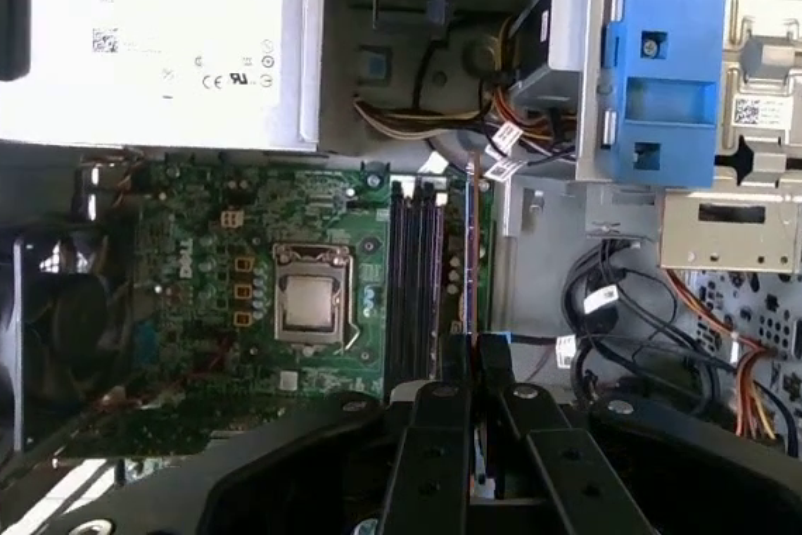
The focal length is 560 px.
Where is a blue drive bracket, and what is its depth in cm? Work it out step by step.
Position in the image: (664, 42)
Edges: (606, 77), (719, 84)
Span in pixels = √((719 - 606)² + (84 - 77)²) = 113 px
True span ≈ 4.4 cm
Distance from the camera = focal length · true span / span in pixels = 560 · 4.4 / 113 = 21.8 cm
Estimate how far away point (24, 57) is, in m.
0.219
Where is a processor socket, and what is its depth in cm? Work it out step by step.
Position in the image: (314, 273)
Edges: (313, 244), (313, 344)
Span in pixels = 344 - 244 = 100 px
True span ≈ 6.7 cm
Distance from the camera = focal length · true span / span in pixels = 560 · 6.7 / 100 = 37.5 cm
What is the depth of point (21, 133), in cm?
22.1
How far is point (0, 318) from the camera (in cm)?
23.0
